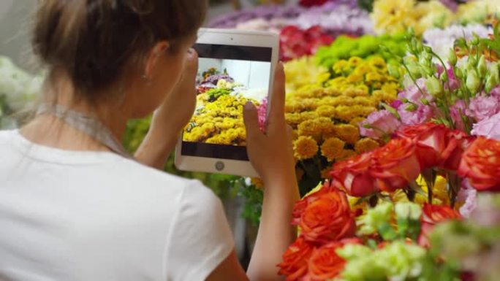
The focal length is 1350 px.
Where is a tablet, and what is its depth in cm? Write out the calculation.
Pixel: (226, 98)
Edges: (206, 171), (247, 31)
Apparent size = √((247 - 206)² + (171 - 31)²) = 146 px
True size ≈ 19.5 cm
Depth = focal length · true size / apparent size = 1350 · 19.5 / 146 = 180.3 cm
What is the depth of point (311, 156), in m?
1.84
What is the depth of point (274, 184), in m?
1.68
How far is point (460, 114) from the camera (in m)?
1.67
